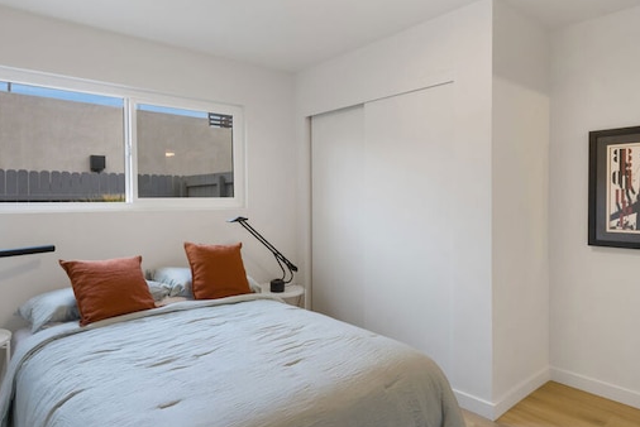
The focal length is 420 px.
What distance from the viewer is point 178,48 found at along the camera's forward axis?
328 centimetres

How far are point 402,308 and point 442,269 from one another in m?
0.46

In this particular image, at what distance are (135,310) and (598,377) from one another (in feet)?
10.0

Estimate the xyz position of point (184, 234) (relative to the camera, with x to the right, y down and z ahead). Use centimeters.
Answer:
(-107, 17, 332)

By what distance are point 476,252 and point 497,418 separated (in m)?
1.02

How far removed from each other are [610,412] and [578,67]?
89.0 inches

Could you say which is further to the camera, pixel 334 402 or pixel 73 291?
pixel 73 291

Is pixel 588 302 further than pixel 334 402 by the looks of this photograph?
Yes

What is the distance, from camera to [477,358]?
2.61 m

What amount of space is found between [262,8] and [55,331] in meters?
2.17

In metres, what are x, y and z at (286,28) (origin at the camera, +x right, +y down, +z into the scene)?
(-0.23, -1.28, 2.95)

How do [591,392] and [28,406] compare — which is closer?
[28,406]

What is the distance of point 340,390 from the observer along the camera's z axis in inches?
61.2

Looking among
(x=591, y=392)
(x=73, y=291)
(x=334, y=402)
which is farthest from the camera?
(x=591, y=392)

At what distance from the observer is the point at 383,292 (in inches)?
126

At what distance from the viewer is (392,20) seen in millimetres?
2834

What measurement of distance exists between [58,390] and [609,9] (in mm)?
3605

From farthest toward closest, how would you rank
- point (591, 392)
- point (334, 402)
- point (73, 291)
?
point (591, 392) > point (73, 291) > point (334, 402)

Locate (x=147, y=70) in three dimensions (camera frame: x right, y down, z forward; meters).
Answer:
(-1.27, -1.06, 3.13)

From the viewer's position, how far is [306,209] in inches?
153

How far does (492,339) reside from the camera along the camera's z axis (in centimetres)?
255

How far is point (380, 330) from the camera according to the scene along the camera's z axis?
324cm

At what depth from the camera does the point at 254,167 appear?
3.71 metres
